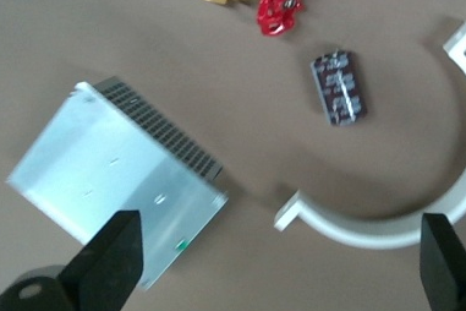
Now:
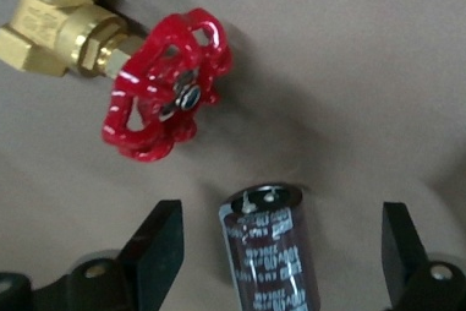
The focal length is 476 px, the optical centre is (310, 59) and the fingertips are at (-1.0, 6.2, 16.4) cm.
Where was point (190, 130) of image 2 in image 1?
[291, 21]
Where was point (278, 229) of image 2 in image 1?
[341, 64]
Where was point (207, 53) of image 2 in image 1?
out of view
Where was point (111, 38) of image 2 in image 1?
out of view
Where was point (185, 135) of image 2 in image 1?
[289, 24]
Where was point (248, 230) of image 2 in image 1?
[326, 66]
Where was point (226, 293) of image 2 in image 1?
[316, 116]
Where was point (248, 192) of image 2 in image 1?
[324, 55]
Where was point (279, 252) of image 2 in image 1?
[343, 75]
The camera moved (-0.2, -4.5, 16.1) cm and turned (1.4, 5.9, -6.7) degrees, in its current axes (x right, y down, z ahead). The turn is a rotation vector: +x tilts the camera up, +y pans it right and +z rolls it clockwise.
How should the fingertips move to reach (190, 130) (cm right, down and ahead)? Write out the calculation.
Match in image 1: (291, 21)
Lens distortion: small
Without the rotation = (291, 21) rotated by (-1.4, -5.9, 6.7) degrees = (246, 28)
Shift in y = 28 - 130 = -102 px
Pixels from centre = 28 - 59 = -31 px
Depth = (focal length * move down - pixels from centre * move ahead) / shift = (476 * (-4.5) - (-31) * 16.1) / (-102) = (-2142 - (-499.1)) / (-102) = -1642.9 / (-102) = 16.1 cm
Right of the camera = (x - centre x) * depth / focal length = (190 - 310) * 16.1 / 476 = -4.1 cm
Down from the camera = (y - centre y) * depth / focal length = (130 - 59) * 16.1 / 476 = 2.4 cm
Offset = (right, down, depth) - fingertips = (-4.1, 2.4, 16.1) - (-1.0, 6.2, 16.4) = (-3.1, -3.8, -0.3) cm
Is that point where the fingertips would close? no
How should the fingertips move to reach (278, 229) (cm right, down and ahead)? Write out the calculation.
Match in image 1: (341, 64)
Lens distortion: small
Without the rotation = (341, 64) rotated by (-1.4, -5.9, 6.7) degrees = (291, 76)
Shift in y = 76 - 229 = -153 px
Pixels from centre = 76 - 59 = 17 px
Depth = (focal length * move down - pixels from centre * move ahead) / shift = (476 * (-4.5) - 17 * 16.1) / (-153) = (-2142 - 273.7) / (-153) = -2415.7 / (-153) = 15.8 cm
Right of the camera = (x - centre x) * depth / focal length = (278 - 310) * 15.8 / 476 = -1.1 cm
Down from the camera = (y - centre y) * depth / focal length = (229 - 59) * 15.8 / 476 = 5.6 cm
Offset = (right, down, depth) - fingertips = (-1.1, 5.6, 15.8) - (-1.0, 6.2, 16.4) = (-0.1, -0.6, -0.6) cm
Is that point where the fingertips would close? yes
